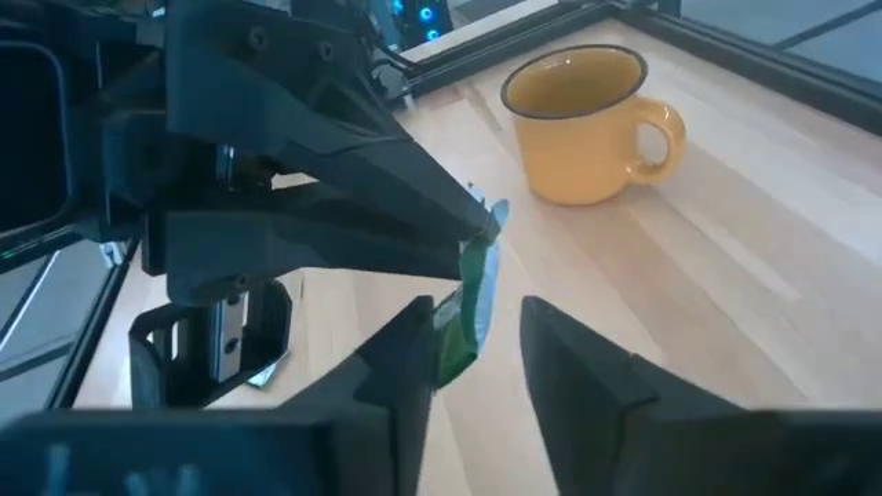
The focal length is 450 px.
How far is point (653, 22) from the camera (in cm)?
55.3
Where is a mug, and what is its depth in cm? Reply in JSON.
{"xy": [556, 98], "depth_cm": 38.7}
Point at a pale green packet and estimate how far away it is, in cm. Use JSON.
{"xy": [463, 312], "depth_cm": 10.5}
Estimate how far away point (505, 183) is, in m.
0.439
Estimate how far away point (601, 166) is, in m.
0.347
